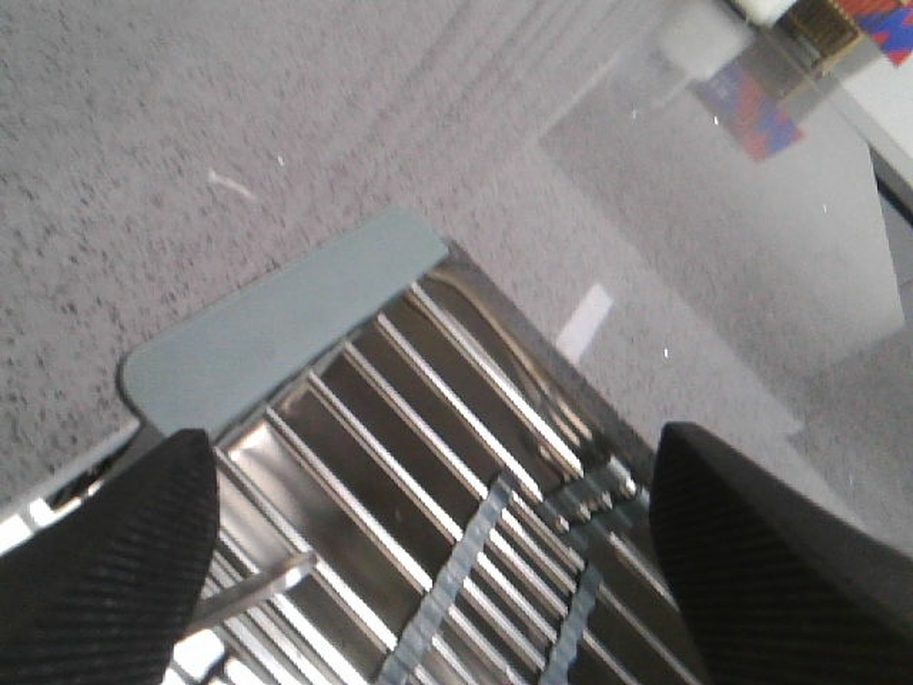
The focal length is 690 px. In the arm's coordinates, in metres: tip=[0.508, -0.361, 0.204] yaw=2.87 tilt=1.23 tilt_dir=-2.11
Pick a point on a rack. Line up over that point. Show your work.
Rack: pixel (428, 428)
Where the gripper would land: (167, 670)
Error right in the image ~ 0.124 m
Error up in the image ~ 0.155 m
Image right, in the arm's axes = (cos(yaw), sin(yaw)) = (cos(2.87), sin(2.87)) = (-0.963, 0.268)
Image up, in the arm's axes = (-sin(yaw), cos(yaw)) = (-0.268, -0.963)
Move = error right * image right + error up * image up = 0.124 * (-0.963, 0.268) + 0.155 * (-0.268, -0.963) = (-0.161, -0.116) m
Target = tip + move = (0.508, -0.361) + (-0.161, -0.116) = (0.347, -0.477) m
Distance to move = sqrt((-0.161)**2 + (-0.116)**2) = 0.198 m
Lined up already (within 0.02 m)? 0.198 >= 0.02, so no
